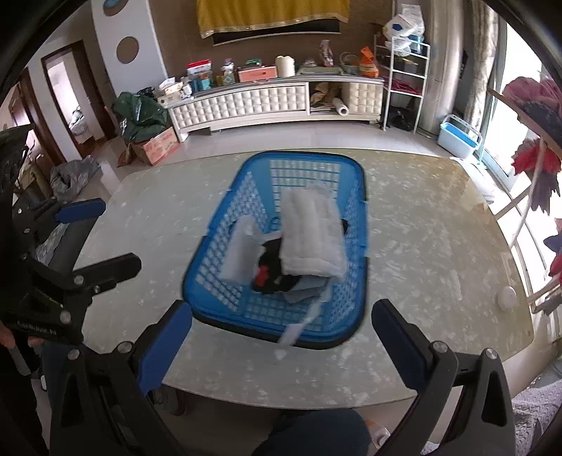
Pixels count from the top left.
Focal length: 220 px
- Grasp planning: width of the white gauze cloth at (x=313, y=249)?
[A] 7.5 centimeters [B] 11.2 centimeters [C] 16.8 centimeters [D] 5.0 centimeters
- A
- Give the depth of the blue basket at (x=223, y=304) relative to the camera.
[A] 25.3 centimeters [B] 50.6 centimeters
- A
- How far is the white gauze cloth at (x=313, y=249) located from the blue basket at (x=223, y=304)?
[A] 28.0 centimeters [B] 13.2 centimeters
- B
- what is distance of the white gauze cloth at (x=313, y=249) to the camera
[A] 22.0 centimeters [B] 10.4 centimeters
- A
